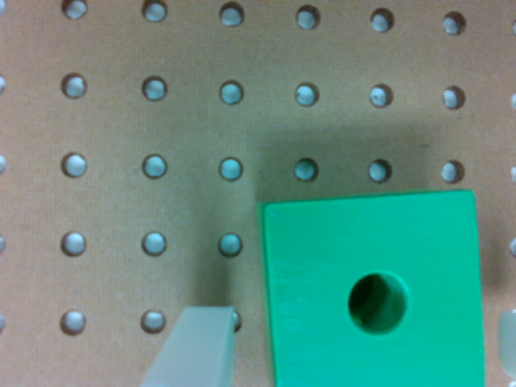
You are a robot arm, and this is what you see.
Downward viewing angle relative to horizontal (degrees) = 85
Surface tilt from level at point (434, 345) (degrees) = 1
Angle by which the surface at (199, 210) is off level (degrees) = 0
